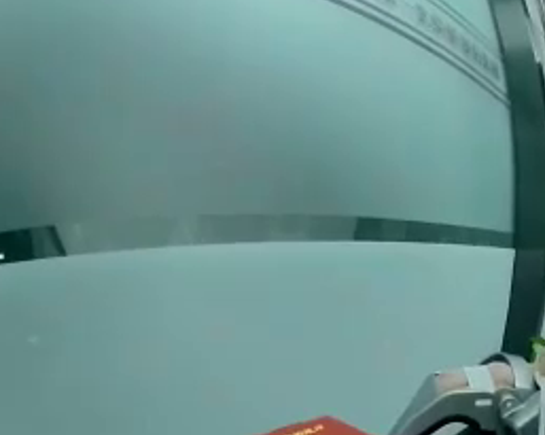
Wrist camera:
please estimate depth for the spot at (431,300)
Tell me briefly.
0.715 m or so.
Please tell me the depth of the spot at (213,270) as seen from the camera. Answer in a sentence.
I'd say 0.450 m.
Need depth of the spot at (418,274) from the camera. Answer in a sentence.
It's about 0.687 m away.
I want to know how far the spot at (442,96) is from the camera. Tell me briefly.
About 0.770 m.
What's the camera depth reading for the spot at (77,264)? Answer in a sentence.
That's 0.352 m.
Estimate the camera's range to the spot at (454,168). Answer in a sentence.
The spot at (454,168) sits about 0.780 m away.
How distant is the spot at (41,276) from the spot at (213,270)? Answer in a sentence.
They're about 0.233 m apart.
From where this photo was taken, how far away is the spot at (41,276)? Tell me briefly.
Maybe 0.326 m.
